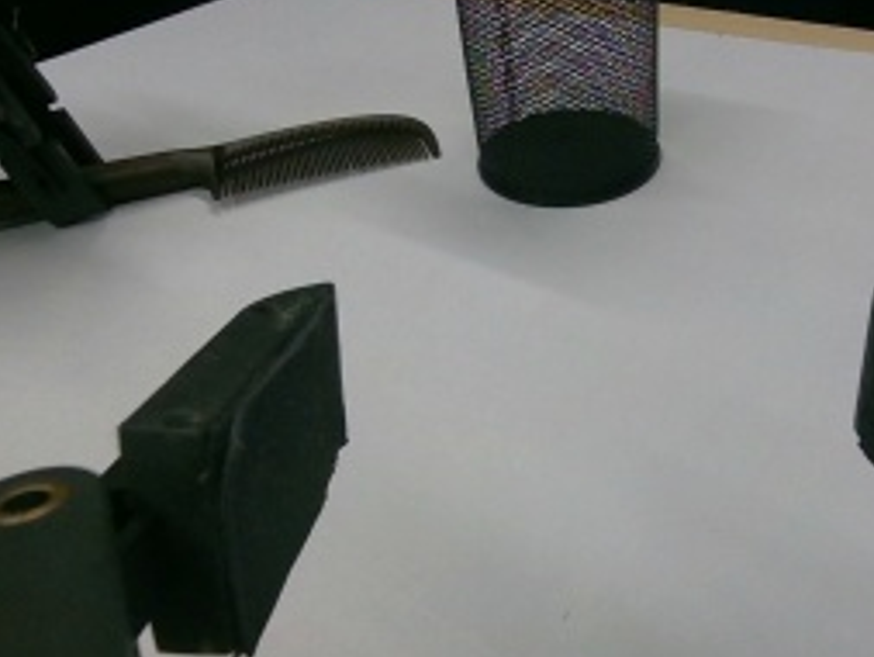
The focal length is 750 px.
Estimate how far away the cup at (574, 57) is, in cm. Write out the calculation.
True size ≈ 7.6 cm
Edges: (464, 57), (658, 57)
Apparent size = 658 - 464 = 194 px
Distance from the camera = focal length × true size / apparent size = 750 × 7.6 / 194 = 29.4 cm
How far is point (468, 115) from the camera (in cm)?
39.6
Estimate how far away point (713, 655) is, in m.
0.165
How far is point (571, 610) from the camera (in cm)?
17.6
